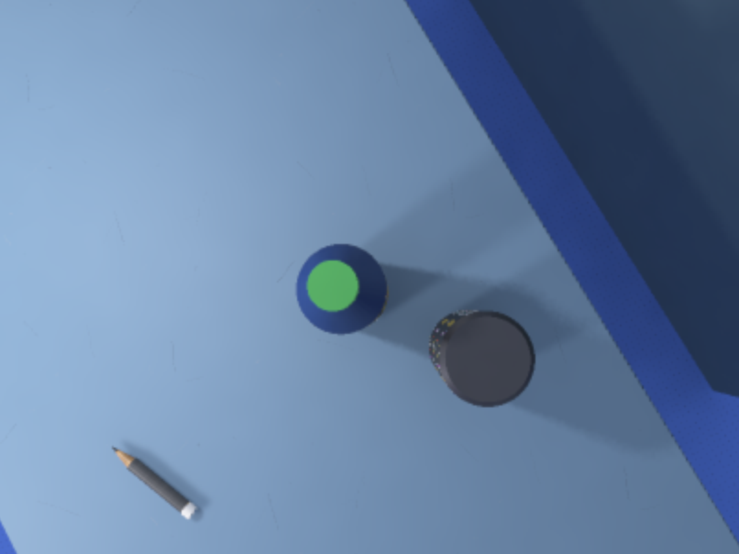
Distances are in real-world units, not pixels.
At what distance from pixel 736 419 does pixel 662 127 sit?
0.69 m

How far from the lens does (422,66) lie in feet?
1.73

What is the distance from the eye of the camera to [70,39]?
544 millimetres

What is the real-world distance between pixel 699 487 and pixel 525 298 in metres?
0.22

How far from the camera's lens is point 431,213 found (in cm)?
51.9

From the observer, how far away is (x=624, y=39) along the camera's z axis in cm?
82.5

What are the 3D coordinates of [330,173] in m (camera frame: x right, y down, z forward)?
(-0.035, -0.096, 0.525)

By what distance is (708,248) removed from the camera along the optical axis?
0.92m

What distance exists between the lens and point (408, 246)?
518 millimetres

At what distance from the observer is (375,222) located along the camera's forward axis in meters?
0.52

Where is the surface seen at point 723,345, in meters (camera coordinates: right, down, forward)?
(0.647, 0.125, 1.044)

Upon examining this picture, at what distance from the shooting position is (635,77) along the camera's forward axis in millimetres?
851
